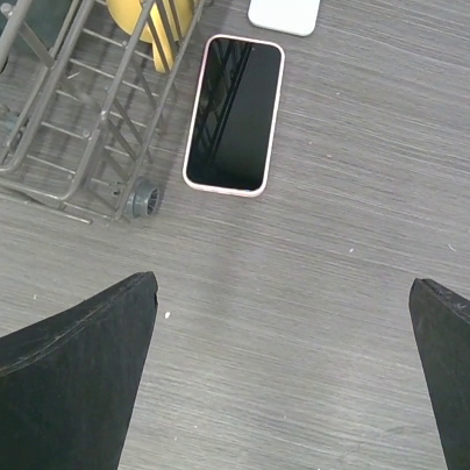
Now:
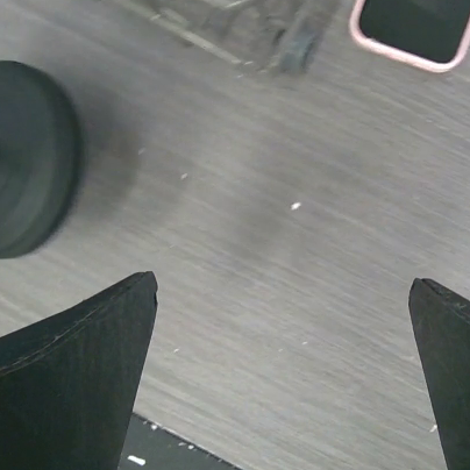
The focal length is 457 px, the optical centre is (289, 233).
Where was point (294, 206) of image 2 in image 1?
[166, 315]
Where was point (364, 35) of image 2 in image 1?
[193, 181]
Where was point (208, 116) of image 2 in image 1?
[86, 260]
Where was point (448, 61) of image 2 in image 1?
[258, 187]
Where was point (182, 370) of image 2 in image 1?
out of view
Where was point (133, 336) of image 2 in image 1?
on the gripper
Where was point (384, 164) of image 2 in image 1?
[229, 269]
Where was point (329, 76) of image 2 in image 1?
[175, 213]
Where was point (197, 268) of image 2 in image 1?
hidden
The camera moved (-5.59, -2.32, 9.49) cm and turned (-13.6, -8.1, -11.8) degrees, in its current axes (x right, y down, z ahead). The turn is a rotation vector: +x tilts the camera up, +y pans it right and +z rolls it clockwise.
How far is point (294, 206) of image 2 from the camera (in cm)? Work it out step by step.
Same point in image 1: (166, 315)
Lens distortion: small
With the camera's turn undone = (166, 315) rotated by (13.6, 8.1, 11.8) degrees = (231, 186)
Shift in x = 231 - 294 = -63 px
Pixels from centre = 231 - 289 = -58 px
Depth = (focal length · move right - pixels from centre · move ahead) / shift = (457 · (-5.59) - (-58) · 9.49) / (-63) = (-2554.63 - (-550.42)) / (-63) = -2004.21 / (-63) = 31.8 cm
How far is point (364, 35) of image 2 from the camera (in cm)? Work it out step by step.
Same point in image 1: (193, 181)
Lens distortion: small
With the camera's turn undone = (193, 181) rotated by (13.6, 8.1, 11.8) degrees = (280, 55)
Shift in x = 280 - 364 = -84 px
Pixels from centre = 280 - 289 = -9 px
Depth = (focal length · move right - pixels from centre · move ahead) / shift = (457 · (-5.59) - (-9) · 9.49) / (-84) = (-2554.63 - (-85.41)) / (-84) = -2469.22 / (-84) = 29.4 cm
